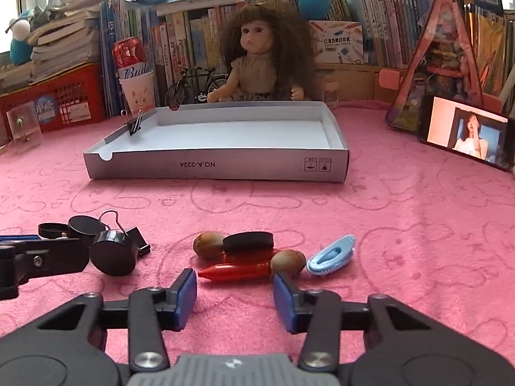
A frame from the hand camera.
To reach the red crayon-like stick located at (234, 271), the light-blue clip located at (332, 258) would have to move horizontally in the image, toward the left.
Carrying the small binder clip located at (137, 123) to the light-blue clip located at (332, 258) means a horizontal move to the right in the frame.
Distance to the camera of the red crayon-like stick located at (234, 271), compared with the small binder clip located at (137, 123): closer.
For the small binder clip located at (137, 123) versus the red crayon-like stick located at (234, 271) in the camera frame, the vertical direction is up.
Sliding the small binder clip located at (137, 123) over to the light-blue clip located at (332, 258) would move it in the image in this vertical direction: down.
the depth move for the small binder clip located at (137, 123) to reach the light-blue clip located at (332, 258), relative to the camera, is closer
